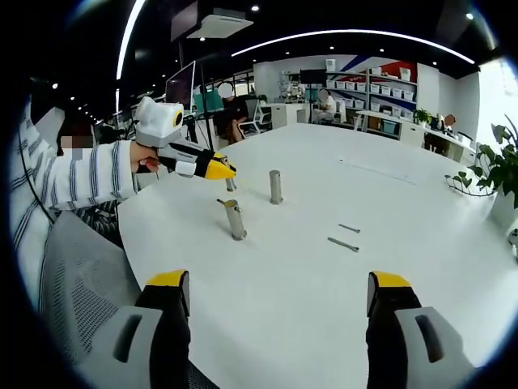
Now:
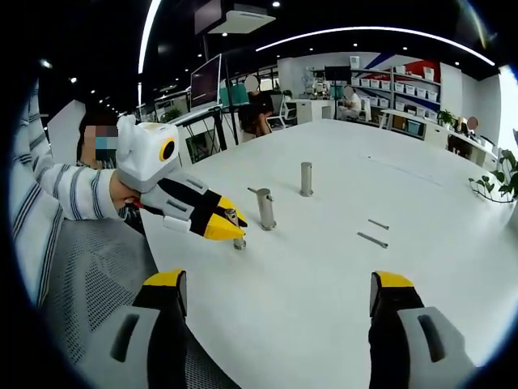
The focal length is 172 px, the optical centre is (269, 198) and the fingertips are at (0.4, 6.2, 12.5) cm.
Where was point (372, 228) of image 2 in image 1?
[342, 233]
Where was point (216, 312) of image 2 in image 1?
[196, 321]
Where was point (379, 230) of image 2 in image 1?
[349, 234]
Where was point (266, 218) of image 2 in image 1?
[236, 228]
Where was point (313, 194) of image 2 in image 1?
[283, 202]
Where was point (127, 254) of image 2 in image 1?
[108, 268]
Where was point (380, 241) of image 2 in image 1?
[350, 245]
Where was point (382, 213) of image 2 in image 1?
[354, 216]
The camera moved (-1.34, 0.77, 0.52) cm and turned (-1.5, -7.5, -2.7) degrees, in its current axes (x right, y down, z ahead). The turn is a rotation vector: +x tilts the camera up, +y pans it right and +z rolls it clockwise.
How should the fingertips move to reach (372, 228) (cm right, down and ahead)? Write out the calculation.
Same point in image 1: (342, 233)
Lens distortion: too large to triangulate
Depth ≈ 23.4 cm
Right of the camera ≈ 16.2 cm
Down from the camera ≈ 4.8 cm
Offset = (right, down, depth) − fingertips = (16.2, 4.8, 23.4) − (0.4, 6.2, 12.5) = (15.8, -1.4, 10.9) cm
Between the fingers? no
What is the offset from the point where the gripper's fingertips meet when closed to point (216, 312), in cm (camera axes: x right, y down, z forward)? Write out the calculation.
Same point in image 1: (196, 321)
Lens distortion: too large to triangulate
Depth ≈ 15.7 cm
Right of the camera ≈ -6.1 cm
Down from the camera ≈ 13.0 cm
Offset = (right, down, depth) − fingertips = (-6.1, 13.0, 15.7) − (0.4, 6.2, 12.5) = (-6.5, 6.8, 3.2) cm
Between the fingers? no
